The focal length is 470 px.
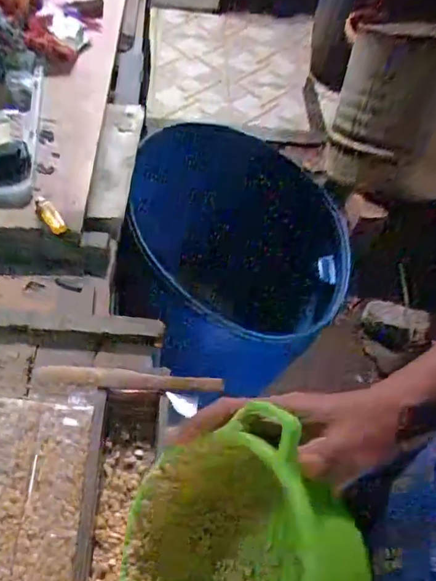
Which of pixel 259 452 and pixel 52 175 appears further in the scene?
pixel 52 175

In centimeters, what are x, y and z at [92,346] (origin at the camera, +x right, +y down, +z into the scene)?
(-16.9, 7.3, 62.6)

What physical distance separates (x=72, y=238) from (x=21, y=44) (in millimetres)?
439

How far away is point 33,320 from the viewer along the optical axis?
628mm

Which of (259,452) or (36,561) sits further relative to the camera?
(36,561)

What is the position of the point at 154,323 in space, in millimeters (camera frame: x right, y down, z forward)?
(-88, 46, 648)

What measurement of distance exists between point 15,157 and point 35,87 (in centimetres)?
28.0

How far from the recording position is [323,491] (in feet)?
1.021

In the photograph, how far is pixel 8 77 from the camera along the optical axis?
3.395ft

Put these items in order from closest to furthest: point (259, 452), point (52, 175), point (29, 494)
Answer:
point (259, 452) < point (29, 494) < point (52, 175)

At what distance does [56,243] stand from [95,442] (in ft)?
1.357

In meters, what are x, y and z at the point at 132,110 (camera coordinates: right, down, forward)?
(-0.189, -0.331, 1.096)

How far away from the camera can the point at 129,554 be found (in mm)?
367

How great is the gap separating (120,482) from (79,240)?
0.441 metres

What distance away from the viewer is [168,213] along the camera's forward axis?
0.985m

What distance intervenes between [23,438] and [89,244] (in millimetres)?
403

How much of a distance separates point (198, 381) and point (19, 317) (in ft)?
0.870

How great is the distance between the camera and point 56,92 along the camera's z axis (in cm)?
107.2

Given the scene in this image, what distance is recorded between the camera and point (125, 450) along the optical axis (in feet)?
1.737

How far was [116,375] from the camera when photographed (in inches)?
21.92

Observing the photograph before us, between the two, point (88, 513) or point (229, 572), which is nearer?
point (229, 572)

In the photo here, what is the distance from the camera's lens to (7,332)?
61.2 centimetres

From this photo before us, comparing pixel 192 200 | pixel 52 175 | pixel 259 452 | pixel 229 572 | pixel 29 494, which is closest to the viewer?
pixel 259 452
